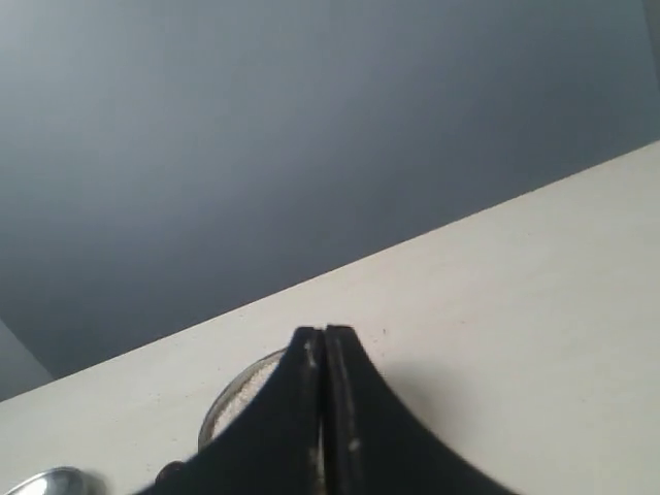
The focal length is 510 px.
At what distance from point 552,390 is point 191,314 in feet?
2.617

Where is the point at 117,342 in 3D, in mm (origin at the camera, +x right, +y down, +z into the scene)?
(-444, 246, 1078)

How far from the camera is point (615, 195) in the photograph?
1.888ft

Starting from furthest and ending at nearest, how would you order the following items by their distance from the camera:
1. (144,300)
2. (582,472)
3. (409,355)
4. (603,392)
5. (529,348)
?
(144,300), (409,355), (529,348), (603,392), (582,472)

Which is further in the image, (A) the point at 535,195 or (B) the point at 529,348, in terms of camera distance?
(A) the point at 535,195

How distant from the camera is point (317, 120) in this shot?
87.6 cm

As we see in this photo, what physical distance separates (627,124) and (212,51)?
28.11 inches

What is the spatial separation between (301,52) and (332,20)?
6.9cm

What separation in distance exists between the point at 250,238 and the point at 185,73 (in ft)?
1.037

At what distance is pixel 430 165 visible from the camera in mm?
909

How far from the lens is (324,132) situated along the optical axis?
88.4 centimetres

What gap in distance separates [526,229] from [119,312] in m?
0.816

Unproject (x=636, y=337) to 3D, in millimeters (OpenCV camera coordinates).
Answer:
(240, 87, 400)

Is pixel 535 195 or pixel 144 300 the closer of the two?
pixel 535 195

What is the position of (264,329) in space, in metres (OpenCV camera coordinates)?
(-0.083, 0.135, 0.666)

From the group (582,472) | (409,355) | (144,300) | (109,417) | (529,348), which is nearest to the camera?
(582,472)

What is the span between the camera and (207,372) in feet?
2.094

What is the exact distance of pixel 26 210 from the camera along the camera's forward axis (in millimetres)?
950

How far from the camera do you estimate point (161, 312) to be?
41.13 inches

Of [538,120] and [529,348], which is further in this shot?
[538,120]

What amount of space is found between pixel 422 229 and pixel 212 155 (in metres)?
0.408

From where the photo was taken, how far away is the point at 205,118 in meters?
0.875

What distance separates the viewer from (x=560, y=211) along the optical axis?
596mm
